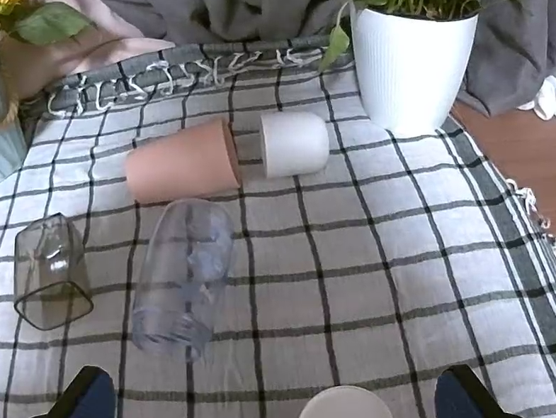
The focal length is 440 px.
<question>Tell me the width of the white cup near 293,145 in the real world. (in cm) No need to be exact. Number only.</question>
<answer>7</answer>
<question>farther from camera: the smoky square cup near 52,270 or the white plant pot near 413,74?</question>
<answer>white plant pot</answer>
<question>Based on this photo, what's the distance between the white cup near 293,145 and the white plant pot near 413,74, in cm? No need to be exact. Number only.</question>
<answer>15</answer>
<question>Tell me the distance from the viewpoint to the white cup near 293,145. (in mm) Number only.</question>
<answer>421</answer>
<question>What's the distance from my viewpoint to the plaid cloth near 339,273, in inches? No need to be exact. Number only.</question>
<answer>15</answer>
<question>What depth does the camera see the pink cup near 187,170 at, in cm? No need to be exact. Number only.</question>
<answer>41</answer>
